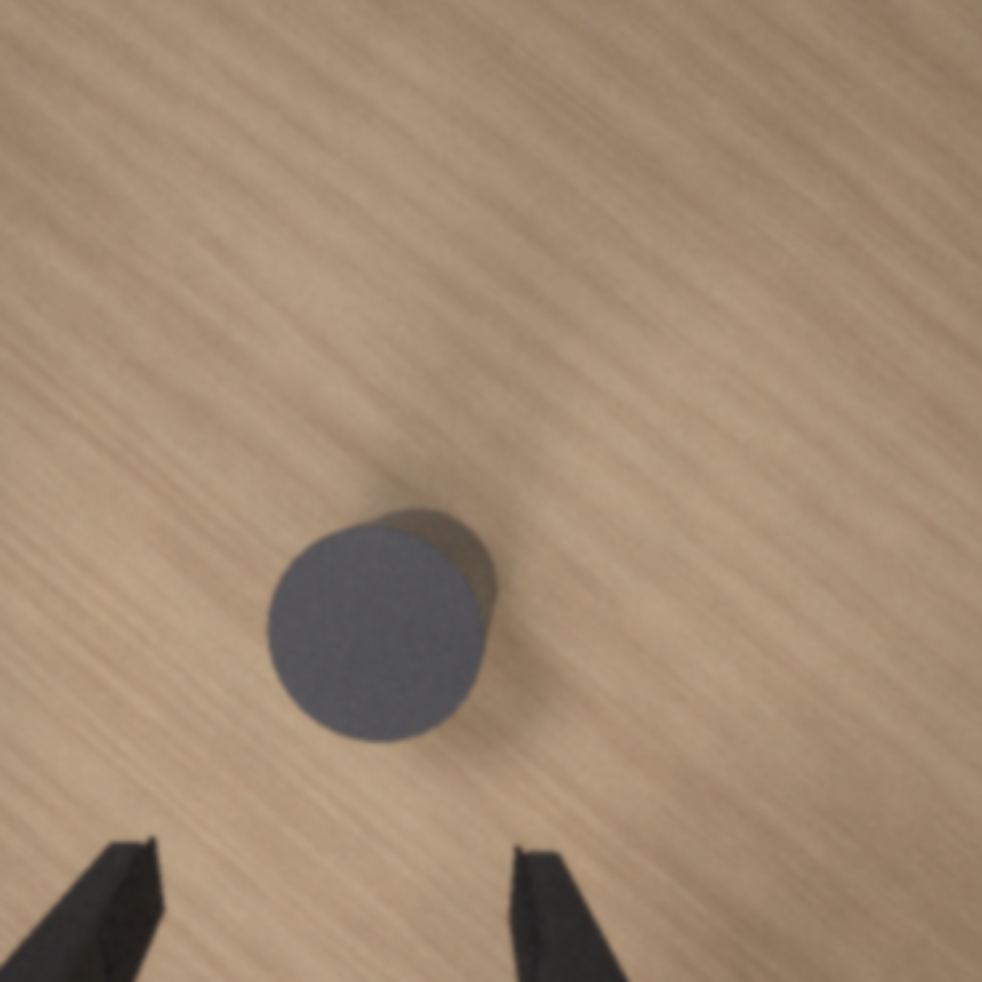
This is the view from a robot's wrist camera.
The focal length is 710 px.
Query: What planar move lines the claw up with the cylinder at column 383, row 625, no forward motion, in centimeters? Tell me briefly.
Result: 0.4 cm to the right and 1.2 cm up, then it's aligned.
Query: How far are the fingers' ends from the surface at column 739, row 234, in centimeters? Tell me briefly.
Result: The surface at column 739, row 234 is 18.3 cm away.
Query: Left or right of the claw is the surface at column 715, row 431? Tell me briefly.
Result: I'm going with right.
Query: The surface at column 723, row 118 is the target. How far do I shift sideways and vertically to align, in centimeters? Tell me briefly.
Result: Slide 9.0 cm to the right and 12.1 cm up.
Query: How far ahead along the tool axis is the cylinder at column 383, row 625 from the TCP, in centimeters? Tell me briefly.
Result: Approximately 5.7 cm.
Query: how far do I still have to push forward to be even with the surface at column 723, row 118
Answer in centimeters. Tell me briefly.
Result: Approx. 13.3 cm.
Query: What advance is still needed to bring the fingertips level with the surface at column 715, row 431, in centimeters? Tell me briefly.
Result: About 11.6 cm, forward only.
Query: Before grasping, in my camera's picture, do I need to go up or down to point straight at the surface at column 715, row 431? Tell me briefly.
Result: It's up.
